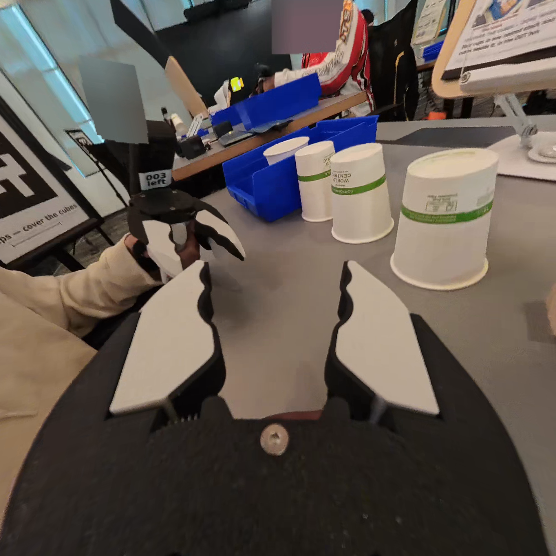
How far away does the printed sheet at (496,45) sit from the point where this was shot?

11.7 inches.

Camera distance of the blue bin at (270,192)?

16.9 inches.

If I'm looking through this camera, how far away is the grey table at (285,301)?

11.3 inches.

